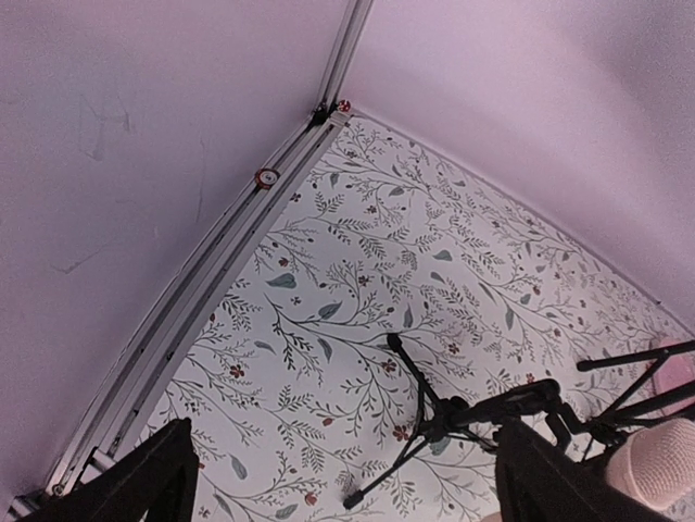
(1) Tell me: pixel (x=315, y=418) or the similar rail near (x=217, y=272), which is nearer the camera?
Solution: Pixel (x=315, y=418)
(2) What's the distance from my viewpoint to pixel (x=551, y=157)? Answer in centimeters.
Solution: 56.2 cm
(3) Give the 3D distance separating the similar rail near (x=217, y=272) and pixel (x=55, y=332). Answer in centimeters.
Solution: 20.0 cm
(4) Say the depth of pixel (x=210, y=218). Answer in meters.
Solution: 0.444 m
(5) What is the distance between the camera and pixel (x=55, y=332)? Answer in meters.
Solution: 0.223 m
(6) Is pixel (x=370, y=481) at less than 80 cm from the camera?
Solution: Yep
